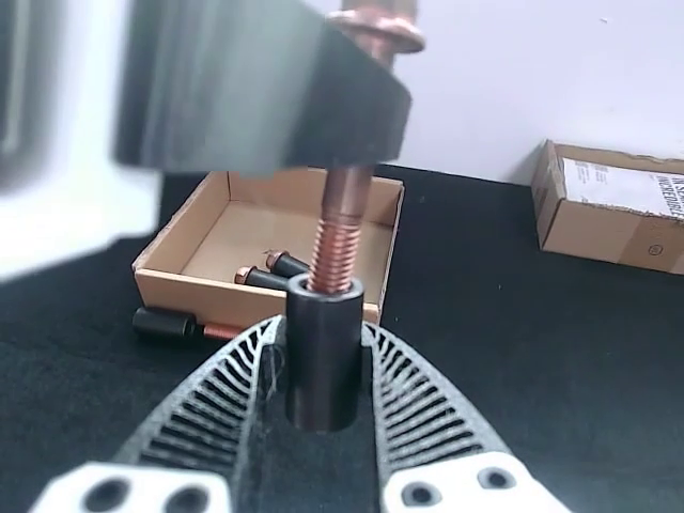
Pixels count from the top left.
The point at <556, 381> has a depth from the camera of 0.305 metres.
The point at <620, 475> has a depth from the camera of 0.257 metres.
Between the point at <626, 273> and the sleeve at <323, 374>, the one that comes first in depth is the sleeve at <323, 374>.
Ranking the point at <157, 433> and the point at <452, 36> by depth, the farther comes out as the point at <452, 36>.
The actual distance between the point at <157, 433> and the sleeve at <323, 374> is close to 0.043 metres.
